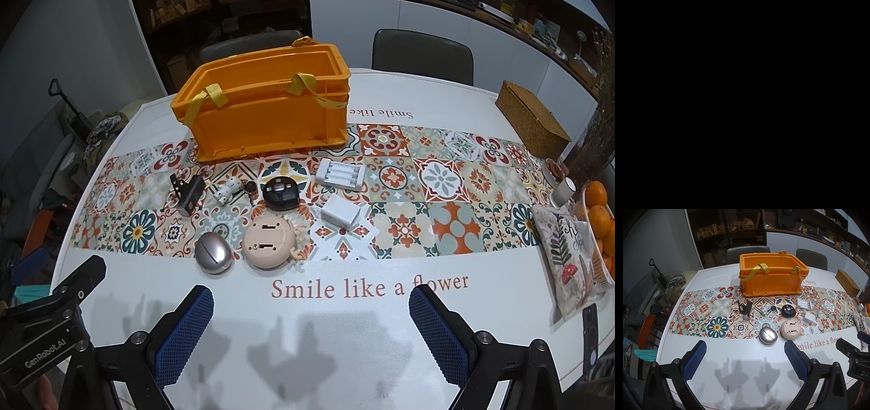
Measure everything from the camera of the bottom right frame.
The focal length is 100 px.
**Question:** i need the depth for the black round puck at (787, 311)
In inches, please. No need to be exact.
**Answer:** 13 in

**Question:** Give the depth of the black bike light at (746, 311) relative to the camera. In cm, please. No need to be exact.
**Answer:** 35 cm

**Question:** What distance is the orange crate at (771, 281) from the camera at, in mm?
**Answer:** 365 mm

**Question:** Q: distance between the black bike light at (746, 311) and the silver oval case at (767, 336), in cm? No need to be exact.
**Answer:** 12 cm

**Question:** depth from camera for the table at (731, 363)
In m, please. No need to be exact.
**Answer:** 0.27 m

